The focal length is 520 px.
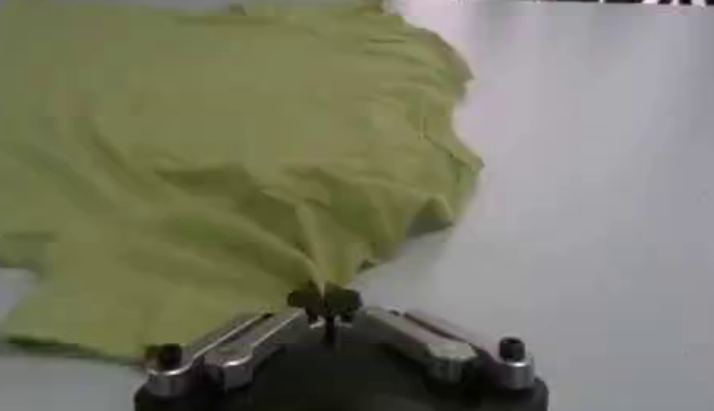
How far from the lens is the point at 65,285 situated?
0.738 feet

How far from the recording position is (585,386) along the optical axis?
0.205 metres

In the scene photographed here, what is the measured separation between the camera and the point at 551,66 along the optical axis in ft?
1.487

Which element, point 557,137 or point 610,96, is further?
point 610,96

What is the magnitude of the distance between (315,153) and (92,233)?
135 millimetres

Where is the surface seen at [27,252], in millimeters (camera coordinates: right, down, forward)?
(-161, 23, 240)

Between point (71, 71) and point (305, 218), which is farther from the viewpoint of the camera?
point (71, 71)

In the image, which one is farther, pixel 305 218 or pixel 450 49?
pixel 450 49

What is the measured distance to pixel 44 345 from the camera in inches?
7.98

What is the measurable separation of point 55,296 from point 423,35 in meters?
0.388

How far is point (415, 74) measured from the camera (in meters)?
0.423

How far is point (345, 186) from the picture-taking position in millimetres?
277

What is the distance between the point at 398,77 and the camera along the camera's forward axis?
0.416 m

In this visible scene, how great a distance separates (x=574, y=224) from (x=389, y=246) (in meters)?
0.102

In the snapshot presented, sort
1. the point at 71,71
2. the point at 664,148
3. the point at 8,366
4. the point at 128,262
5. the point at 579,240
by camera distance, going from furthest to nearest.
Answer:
the point at 71,71, the point at 664,148, the point at 579,240, the point at 128,262, the point at 8,366

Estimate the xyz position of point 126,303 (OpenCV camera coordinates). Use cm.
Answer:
(-10.1, 4.3, 22.2)

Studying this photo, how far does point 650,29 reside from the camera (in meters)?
0.543

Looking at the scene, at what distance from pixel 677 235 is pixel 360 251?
0.536 feet

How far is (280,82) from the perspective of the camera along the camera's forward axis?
40.5 cm

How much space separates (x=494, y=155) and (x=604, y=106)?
4.79 inches

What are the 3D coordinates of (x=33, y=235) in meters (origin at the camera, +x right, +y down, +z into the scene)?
(-0.165, 0.015, 0.251)

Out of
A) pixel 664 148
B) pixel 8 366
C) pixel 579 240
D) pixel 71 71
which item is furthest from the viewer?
pixel 71 71

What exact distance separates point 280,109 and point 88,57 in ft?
0.662
